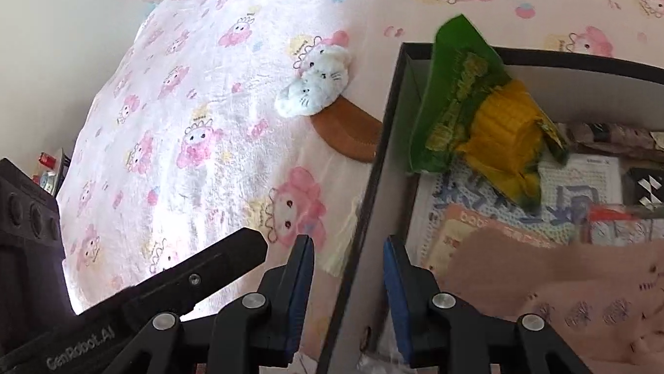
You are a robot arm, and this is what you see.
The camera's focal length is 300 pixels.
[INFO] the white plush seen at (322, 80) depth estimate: 31 cm.
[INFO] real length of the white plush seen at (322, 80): 9 cm.
